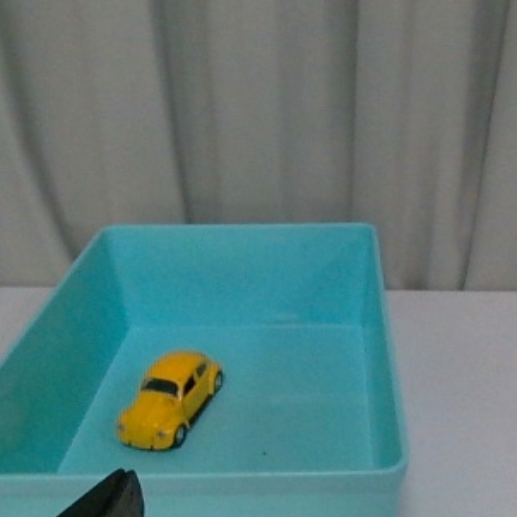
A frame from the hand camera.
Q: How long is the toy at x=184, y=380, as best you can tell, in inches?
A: about 3.2 in
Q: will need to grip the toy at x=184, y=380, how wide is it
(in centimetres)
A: about 4.5 cm
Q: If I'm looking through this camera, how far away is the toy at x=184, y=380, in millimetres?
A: about 485 mm
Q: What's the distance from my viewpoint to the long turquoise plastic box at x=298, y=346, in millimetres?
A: about 609 mm
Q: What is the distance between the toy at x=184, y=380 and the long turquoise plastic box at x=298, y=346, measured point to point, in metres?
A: about 0.146 m
